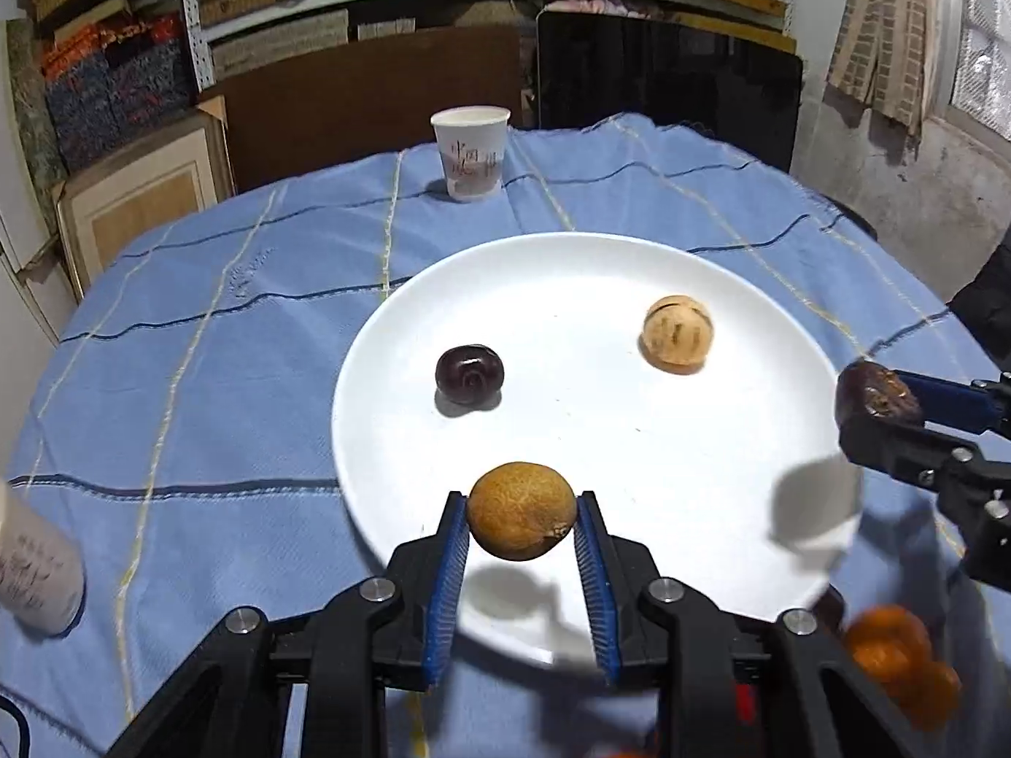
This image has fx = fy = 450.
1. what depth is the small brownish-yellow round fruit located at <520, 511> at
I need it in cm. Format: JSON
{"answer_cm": 10.8}
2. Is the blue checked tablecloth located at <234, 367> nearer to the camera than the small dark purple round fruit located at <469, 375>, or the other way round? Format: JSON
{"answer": "small dark purple round fruit"}
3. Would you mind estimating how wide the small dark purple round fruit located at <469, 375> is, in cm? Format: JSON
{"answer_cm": 3.2}
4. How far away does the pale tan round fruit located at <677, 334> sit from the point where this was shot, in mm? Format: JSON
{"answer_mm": 226}
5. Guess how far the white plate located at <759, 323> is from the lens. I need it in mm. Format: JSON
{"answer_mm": 244}
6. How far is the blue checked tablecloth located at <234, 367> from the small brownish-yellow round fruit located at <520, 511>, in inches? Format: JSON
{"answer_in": 9.6}
